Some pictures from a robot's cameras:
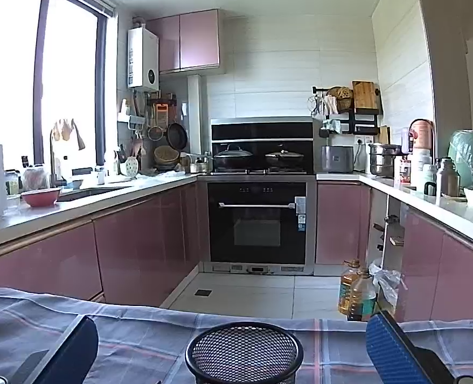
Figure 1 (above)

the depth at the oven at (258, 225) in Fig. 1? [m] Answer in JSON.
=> {"answer_m": 2.51}
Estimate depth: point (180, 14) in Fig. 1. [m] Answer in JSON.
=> {"answer_m": 2.68}
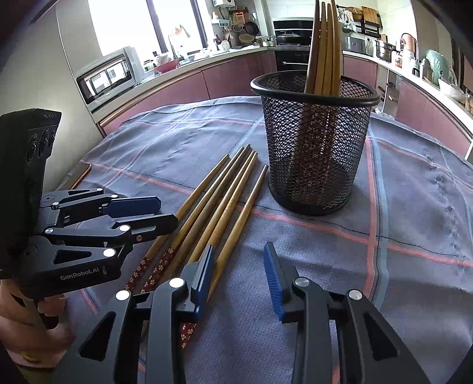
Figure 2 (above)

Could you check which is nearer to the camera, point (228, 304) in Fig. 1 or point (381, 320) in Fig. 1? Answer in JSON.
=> {"answer": "point (381, 320) in Fig. 1"}
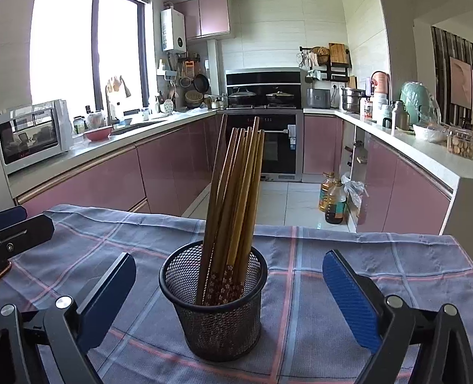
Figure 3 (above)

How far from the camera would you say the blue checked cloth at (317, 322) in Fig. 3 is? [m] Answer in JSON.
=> {"answer_m": 0.22}
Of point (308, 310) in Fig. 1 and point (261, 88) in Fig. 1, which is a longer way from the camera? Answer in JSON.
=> {"answer": "point (261, 88) in Fig. 1"}
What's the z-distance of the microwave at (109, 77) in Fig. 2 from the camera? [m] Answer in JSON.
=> {"answer_m": 0.55}
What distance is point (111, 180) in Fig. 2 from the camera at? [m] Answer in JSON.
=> {"answer_m": 0.24}
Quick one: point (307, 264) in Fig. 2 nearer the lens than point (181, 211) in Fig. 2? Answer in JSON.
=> {"answer": true}
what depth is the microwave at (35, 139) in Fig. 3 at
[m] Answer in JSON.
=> {"answer_m": 0.66}
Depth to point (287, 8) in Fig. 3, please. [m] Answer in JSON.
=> {"answer_m": 2.12}
